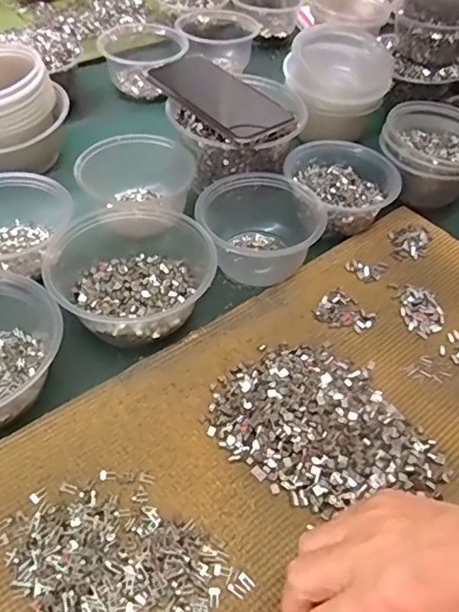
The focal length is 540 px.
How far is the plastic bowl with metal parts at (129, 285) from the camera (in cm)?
46.6
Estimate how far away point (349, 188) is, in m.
0.538
